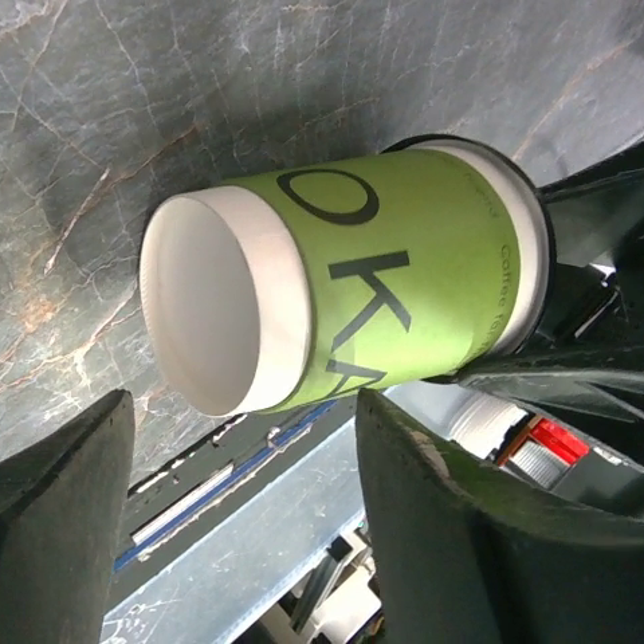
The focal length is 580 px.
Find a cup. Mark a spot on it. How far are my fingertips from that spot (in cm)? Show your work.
Where the fingertips would meet: pixel (241, 396), depth ≈ 14.9 cm
Cup: pixel (341, 275), depth ≈ 14.4 cm
Forward = object depth − fingertip depth = 14.4 − 14.9 = -0.5 cm
Right of the fingertips ≈ 2.5 cm
Down from the fingertips ≈ -3.0 cm
Straight-line distance = √(forward² + right² + down²) = √((-0.5)² + 2.5² + (-3.0)²) = 3.9 cm
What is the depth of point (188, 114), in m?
0.15
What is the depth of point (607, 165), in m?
0.20
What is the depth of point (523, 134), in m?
0.33
